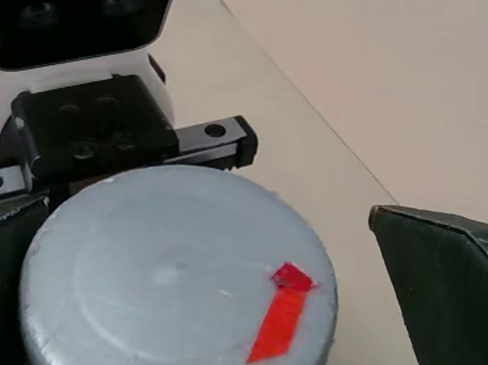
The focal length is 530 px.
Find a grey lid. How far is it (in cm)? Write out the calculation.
Position in the image: (148, 289)
Opposite edges: (21, 277), (334, 326)
Apparent span = sqrt((334 - 21)^2 + (326 - 277)^2) = 317 px
Real span: about 4.5 cm
Depth = focal length * real span / apparent span = 530 * 4.5 / 317 = 7.5 cm
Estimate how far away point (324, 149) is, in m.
0.424
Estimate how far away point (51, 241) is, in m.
0.079
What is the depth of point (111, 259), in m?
0.078
